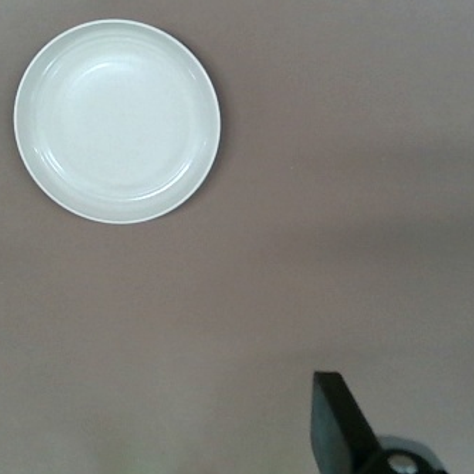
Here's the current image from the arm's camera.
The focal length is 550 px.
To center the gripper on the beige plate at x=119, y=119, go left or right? left
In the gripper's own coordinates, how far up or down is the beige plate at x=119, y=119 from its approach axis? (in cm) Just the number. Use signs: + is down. -7.8
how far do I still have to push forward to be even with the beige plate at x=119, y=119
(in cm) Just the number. 39.4
